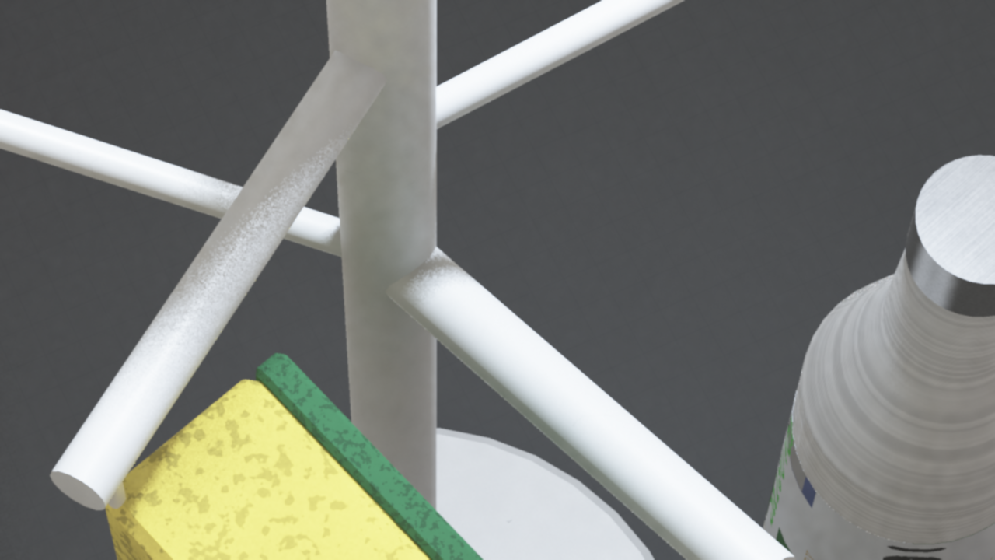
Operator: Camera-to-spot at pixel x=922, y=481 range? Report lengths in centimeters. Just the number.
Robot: 79.0
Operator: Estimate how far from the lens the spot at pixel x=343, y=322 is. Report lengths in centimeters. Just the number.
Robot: 96.5
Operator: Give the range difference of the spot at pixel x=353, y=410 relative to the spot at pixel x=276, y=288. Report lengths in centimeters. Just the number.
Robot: -25.5
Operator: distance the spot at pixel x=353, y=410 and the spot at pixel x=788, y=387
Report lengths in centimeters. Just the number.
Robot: 26.9
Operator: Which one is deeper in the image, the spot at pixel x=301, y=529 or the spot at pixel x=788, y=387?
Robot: spot at pixel x=788, y=387
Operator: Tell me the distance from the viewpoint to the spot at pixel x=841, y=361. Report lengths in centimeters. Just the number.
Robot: 79.0
